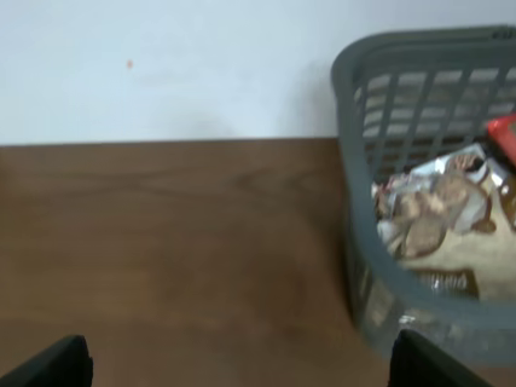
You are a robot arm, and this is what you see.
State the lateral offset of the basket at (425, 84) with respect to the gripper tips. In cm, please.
22.3 cm to the right
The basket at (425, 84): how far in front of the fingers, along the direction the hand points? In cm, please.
37.5 cm
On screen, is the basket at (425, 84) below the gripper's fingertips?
no
